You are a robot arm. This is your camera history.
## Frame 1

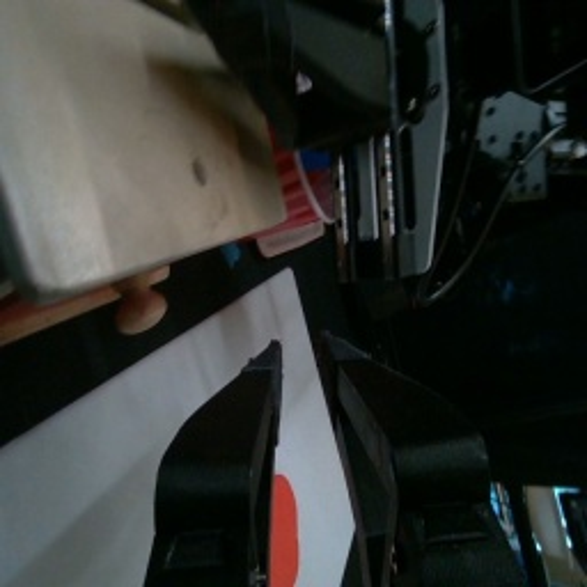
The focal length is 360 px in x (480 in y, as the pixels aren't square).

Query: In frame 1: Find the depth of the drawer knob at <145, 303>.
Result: 18.2 cm
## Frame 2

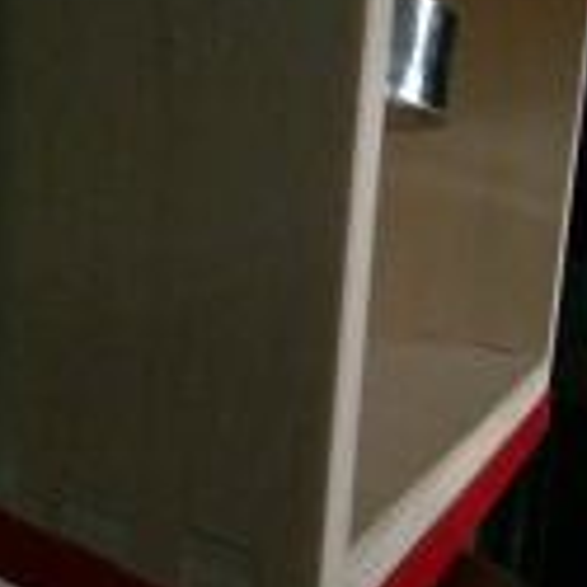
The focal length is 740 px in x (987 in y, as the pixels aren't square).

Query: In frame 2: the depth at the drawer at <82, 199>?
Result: 6.9 cm
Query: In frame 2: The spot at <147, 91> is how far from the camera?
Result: 6.5 cm
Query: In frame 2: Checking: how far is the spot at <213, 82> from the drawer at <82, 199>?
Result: 1.7 cm
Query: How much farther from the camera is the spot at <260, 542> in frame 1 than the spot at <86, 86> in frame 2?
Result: 3.0 cm
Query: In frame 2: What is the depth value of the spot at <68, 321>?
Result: 7.1 cm
